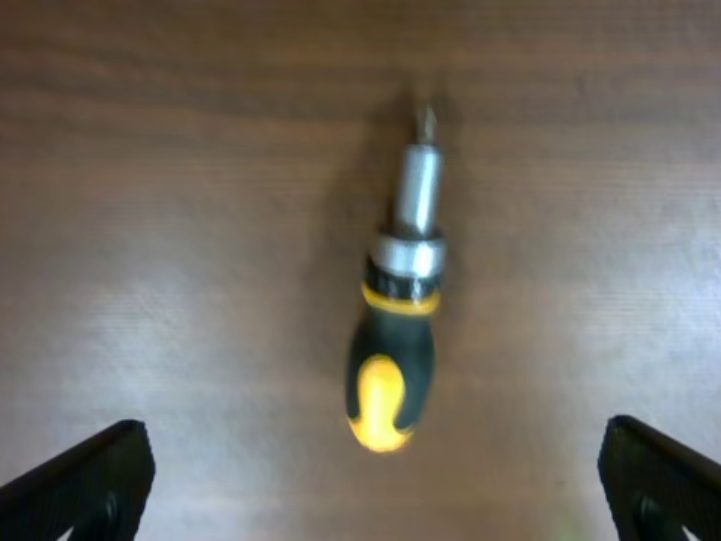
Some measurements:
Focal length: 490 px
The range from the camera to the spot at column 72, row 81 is 14 centimeters.
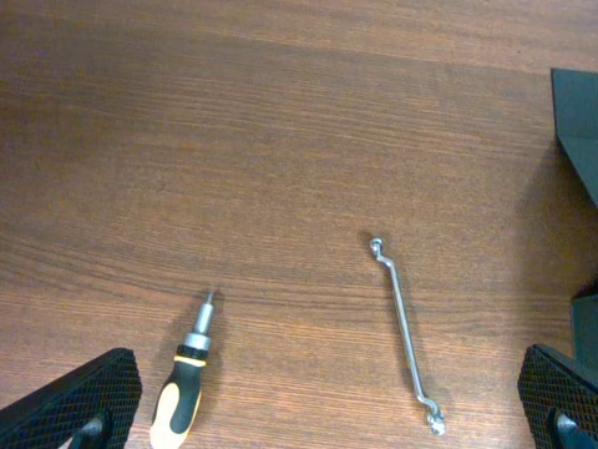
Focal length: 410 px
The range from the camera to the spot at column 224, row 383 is 33 centimeters.
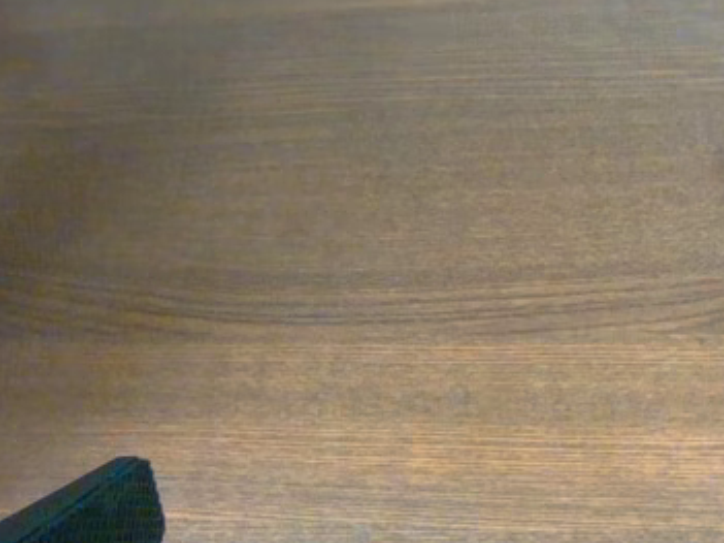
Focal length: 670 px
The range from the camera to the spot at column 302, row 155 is 46 centimeters.
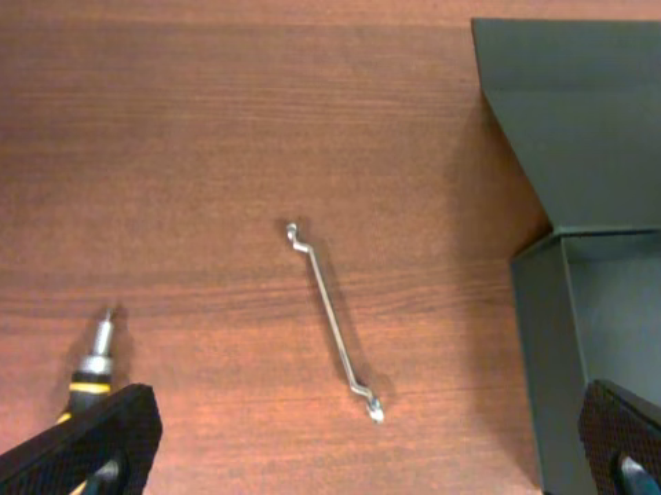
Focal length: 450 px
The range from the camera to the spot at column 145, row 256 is 37 centimeters.
